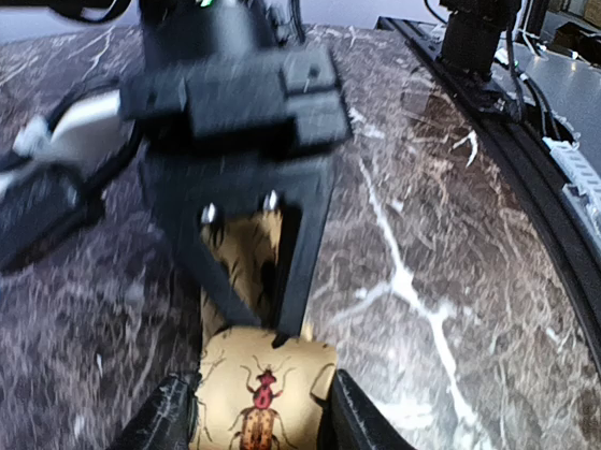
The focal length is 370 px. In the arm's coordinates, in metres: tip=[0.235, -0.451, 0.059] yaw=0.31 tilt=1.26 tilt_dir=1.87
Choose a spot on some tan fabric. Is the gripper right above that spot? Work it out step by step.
Tan fabric: at (276, 417)
Going straight down, the gripper lands at: (256, 389)
Error right in the image ≈ 0.004 m
Error up in the image ≈ -0.011 m
Image right, in the arm's axes = (cos(yaw), sin(yaw)) = (cos(0.31), sin(0.31)) = (0.952, 0.305)
Image up, in the arm's axes = (-sin(yaw), cos(yaw)) = (-0.305, 0.952)
Move = error right × image right + error up × image up = 0.004 × (0.952, 0.305) + (-0.011) × (-0.305, 0.952) = (0.007, -0.009) m
Goal = tip + move = (0.235, -0.451) + (0.007, -0.009) = (0.242, -0.460) m
Length of the move = √(0.007² + (-0.009)²) = 0.011 m
Lined up (within 0.02 m)? 0.011 < 0.02, so yes
